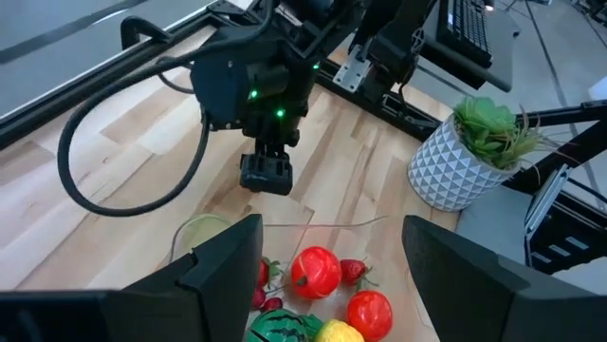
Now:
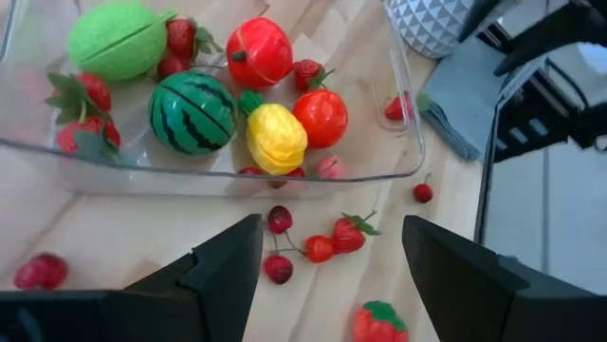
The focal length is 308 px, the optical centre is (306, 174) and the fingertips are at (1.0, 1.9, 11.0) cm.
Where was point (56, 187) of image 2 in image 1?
out of view
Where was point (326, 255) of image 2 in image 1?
out of view
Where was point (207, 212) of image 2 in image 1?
out of view
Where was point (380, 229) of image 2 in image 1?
out of view
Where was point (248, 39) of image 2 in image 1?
[307, 266]
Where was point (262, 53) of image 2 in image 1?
[318, 278]
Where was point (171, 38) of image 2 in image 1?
[256, 280]
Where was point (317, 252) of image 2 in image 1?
out of view
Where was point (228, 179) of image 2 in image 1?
out of view
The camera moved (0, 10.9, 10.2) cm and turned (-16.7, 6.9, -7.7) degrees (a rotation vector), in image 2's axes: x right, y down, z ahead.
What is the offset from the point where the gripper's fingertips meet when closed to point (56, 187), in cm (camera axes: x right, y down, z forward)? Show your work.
In image 1: out of view, so can't triangulate
Estimated depth ≈ 20.2 cm
Right of the camera ≈ -16.6 cm
Down from the camera ≈ 0.9 cm
From the fingertips = (right, down, depth) - fingertips = (-16.6, 0.9, 20.2) - (1.0, 1.9, 11.0) = (-17.6, -1.0, 9.2) cm
Between the fingers? no
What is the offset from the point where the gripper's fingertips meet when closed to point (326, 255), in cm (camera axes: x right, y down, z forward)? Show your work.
In image 1: out of view, so can't triangulate
Estimated depth ≈ 26.2 cm
Right of the camera = (x - centre x) * depth / focal length = (326 - 306) * 26.2 / 308 = 1.7 cm
Down from the camera = (y - centre y) * depth / focal length = (255 - 174) * 26.2 / 308 = 6.9 cm
From the fingertips = (right, down, depth) - fingertips = (1.7, 6.9, 26.2) - (1.0, 1.9, 11.0) = (0.7, 5.0, 15.2) cm
Between the fingers? no
